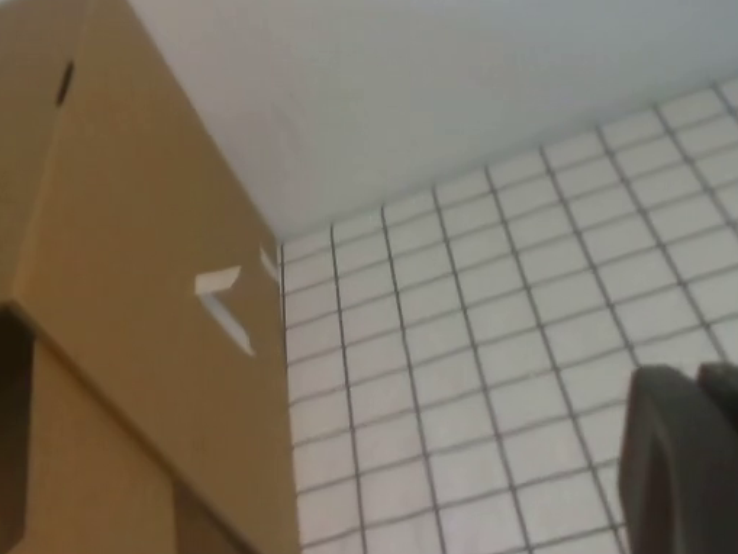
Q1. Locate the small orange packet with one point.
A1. There isn't a small orange packet in this view.

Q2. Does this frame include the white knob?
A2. no

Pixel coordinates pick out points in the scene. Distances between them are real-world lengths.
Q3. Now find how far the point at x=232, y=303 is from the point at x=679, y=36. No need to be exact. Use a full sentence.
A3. The Euclidean distance from the point at x=679, y=36 to the point at x=232, y=303 measures 16 inches.

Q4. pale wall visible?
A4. yes

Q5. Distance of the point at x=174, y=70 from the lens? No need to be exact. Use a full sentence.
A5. The point at x=174, y=70 appears at a camera distance of 25 inches.

